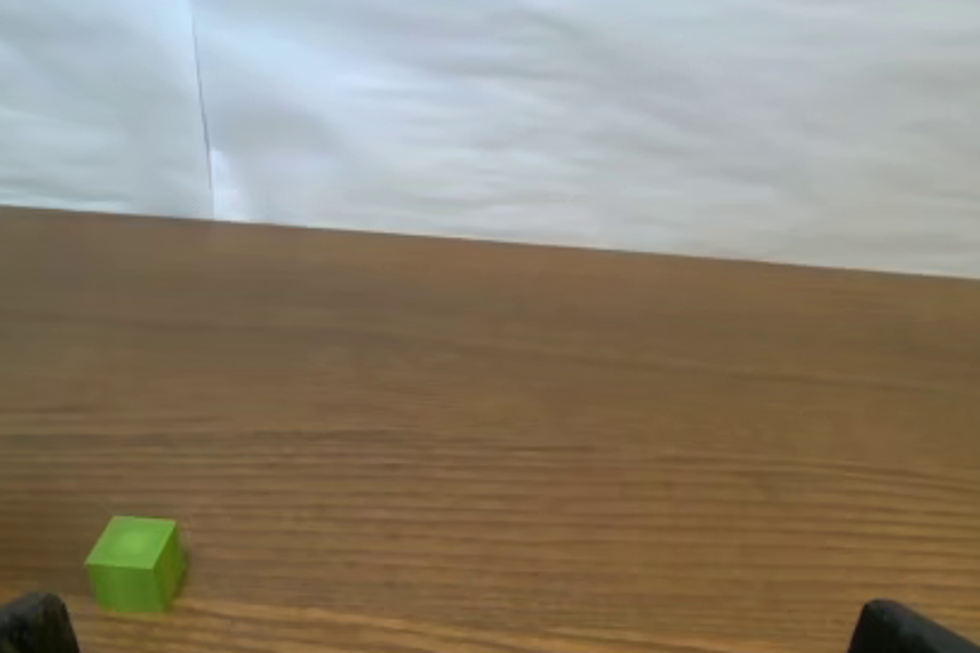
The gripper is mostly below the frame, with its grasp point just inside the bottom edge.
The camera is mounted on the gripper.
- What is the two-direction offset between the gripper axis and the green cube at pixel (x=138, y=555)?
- 12.7 centimetres left, then 12.4 centimetres down
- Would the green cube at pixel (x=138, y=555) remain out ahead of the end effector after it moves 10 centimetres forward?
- yes
